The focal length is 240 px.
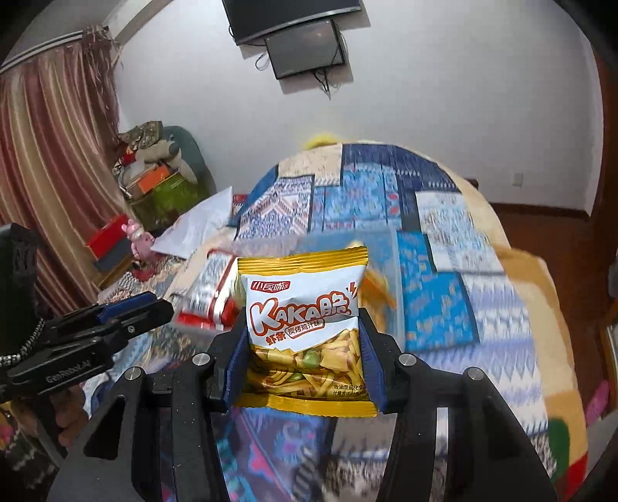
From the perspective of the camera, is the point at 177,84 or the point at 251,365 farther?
the point at 177,84

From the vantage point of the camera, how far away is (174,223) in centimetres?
120.8

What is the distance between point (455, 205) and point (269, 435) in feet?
1.627

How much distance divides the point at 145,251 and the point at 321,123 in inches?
45.99

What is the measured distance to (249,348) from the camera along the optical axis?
0.098 meters

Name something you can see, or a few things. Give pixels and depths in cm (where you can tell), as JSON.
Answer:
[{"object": "yellow snack bag", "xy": [304, 331], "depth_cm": 10.1}, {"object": "bed", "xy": [443, 293], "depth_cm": 25.2}, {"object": "curtain", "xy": [50, 154]}]

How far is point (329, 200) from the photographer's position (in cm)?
51.2

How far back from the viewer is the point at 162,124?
4.773ft

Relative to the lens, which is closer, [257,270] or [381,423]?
[257,270]

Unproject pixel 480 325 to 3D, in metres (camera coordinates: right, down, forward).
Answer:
(0.191, 0.074, 0.196)

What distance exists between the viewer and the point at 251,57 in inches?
40.29

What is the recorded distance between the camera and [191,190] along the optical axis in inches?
60.96

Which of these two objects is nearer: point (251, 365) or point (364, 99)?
point (251, 365)

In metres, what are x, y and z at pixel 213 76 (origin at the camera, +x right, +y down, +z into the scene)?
(-0.574, -1.168, 1.144)

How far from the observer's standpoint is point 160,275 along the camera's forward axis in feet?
2.581

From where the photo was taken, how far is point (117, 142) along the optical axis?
142.1 cm

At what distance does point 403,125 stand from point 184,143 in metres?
1.446

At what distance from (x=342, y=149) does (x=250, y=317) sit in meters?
0.602
